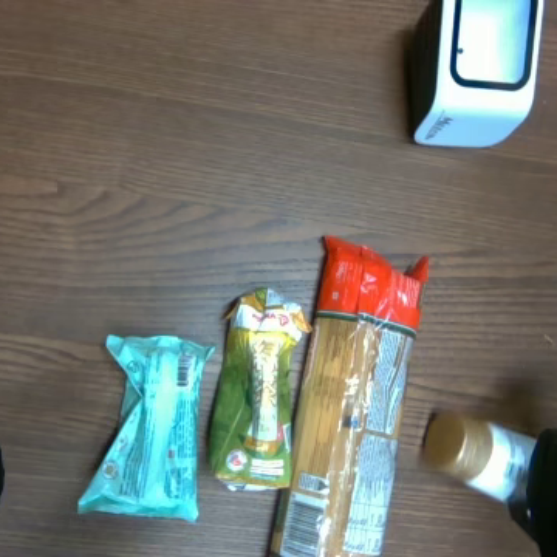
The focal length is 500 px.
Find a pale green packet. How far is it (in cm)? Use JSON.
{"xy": [143, 485], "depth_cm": 33.9}
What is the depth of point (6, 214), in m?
0.390
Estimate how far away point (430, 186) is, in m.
0.457
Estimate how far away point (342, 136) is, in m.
0.451
